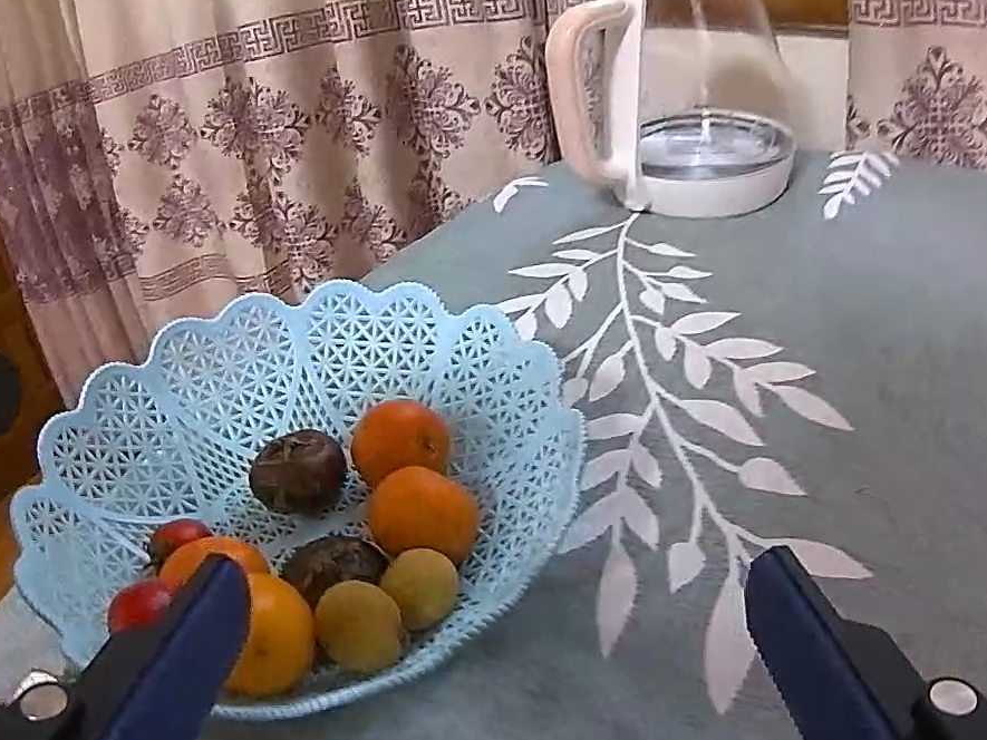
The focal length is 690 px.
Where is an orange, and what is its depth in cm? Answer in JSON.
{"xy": [414, 510], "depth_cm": 23.1}
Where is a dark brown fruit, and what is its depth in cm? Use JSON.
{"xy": [296, 476], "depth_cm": 26.0}
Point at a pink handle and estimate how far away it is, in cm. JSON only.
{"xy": [574, 22], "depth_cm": 40.0}
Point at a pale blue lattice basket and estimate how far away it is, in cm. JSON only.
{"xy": [160, 440], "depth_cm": 28.2}
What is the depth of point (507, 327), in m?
0.28
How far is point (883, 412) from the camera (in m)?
0.28
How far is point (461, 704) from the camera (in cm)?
19.9
